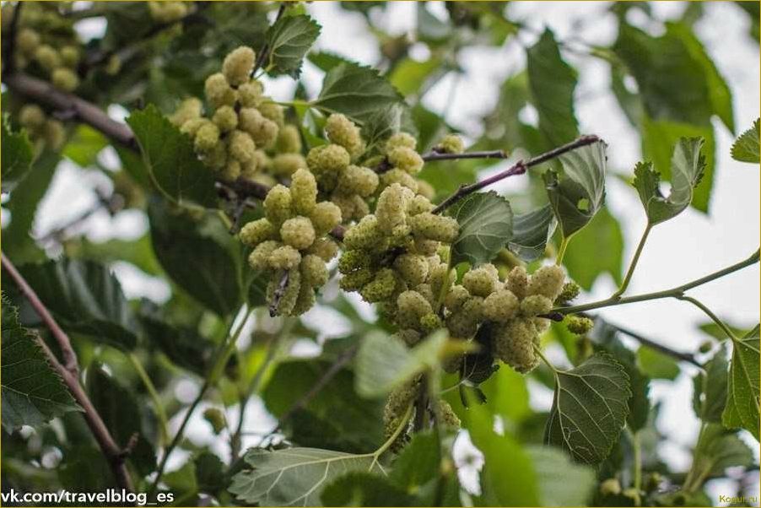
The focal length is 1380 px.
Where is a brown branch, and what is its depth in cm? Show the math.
Location: (514, 170)
Edges: (431, 211), (596, 137)
Span in the image = √((596 − 431)² + (211 − 137)²) = 181 px
True span ≈ 6.8 cm
Depth = focal length × true span / span in the image = 1380 × 6.8 / 181 = 51.8 cm
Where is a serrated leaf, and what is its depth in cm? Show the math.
Location: (294, 475)
Edges: (229, 489), (375, 462)
Span in the image = √((375 − 229)² + (489 − 462)²) = 148 px
True span ≈ 5.3 cm
Depth = focal length × true span / span in the image = 1380 × 5.3 / 148 = 49.4 cm
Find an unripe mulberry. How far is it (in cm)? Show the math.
Location: (434, 227)
Edges: (409, 221), (457, 232)
Span in the image = √((457 − 409)² + (232 − 221)²) = 49 px
True span ≈ 1.8 cm
Depth = focal length × true span / span in the image = 1380 × 1.8 / 49 = 50.7 cm
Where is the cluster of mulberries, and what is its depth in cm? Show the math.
Location: (399, 259)
Edges: (392, 185), (409, 343)
Span in the image = √((409 − 392)² + (343 − 185)²) = 159 px
True span ≈ 5.8 cm
Depth = focal length × true span / span in the image = 1380 × 5.8 / 159 = 50.3 cm
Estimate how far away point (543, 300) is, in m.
0.487
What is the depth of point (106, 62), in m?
0.773
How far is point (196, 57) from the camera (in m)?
0.725
